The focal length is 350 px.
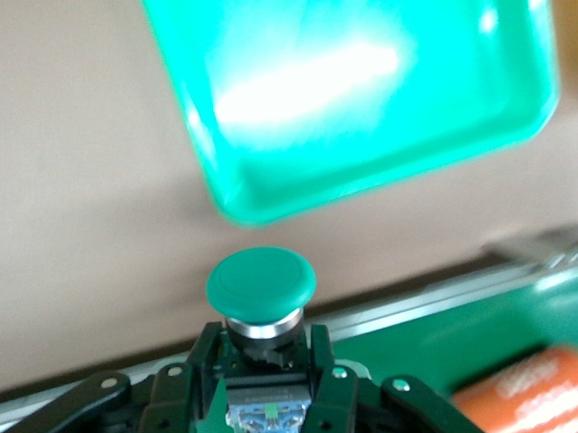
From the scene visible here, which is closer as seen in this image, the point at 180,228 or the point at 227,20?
the point at 227,20

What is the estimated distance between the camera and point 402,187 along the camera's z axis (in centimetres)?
27.7

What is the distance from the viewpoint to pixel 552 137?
27.5cm

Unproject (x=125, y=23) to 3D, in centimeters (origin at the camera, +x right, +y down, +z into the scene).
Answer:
(-11.3, -13.4, 24.2)

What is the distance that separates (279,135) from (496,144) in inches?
6.24

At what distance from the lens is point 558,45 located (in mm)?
259

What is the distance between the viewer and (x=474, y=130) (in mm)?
262

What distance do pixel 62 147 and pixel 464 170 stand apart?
30.7 cm

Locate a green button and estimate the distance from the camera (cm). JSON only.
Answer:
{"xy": [260, 287], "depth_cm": 12.7}

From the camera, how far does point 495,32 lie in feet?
0.828

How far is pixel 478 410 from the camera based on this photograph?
23.8 centimetres

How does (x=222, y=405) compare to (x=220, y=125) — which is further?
(x=220, y=125)

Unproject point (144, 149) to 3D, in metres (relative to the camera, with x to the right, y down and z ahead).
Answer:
(-0.107, -0.049, 0.260)

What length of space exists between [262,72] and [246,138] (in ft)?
0.159

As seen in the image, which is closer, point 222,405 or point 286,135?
point 222,405

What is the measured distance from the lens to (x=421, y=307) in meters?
0.226

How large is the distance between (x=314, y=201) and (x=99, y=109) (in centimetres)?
16.9

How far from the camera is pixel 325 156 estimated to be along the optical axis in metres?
0.267
